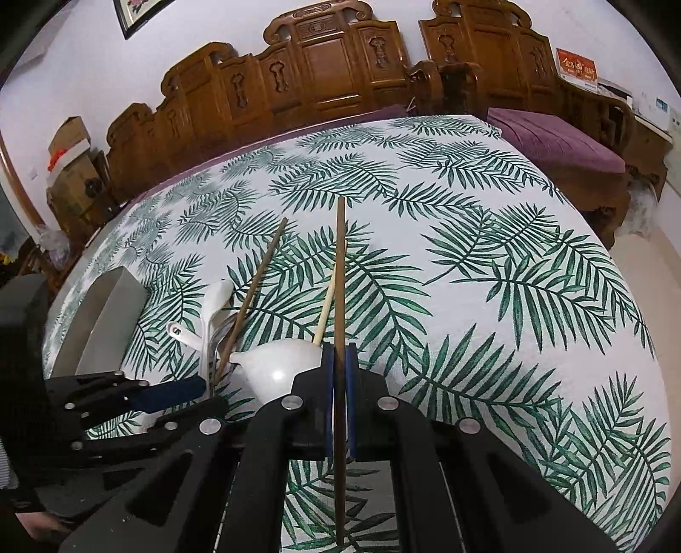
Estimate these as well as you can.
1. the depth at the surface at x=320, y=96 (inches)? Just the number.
38.6
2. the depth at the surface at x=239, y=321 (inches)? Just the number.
8.6
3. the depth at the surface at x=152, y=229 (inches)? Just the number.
18.3
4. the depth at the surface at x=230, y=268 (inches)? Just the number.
10.9
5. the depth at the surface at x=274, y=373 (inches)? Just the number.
6.3
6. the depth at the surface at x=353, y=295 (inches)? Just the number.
8.3
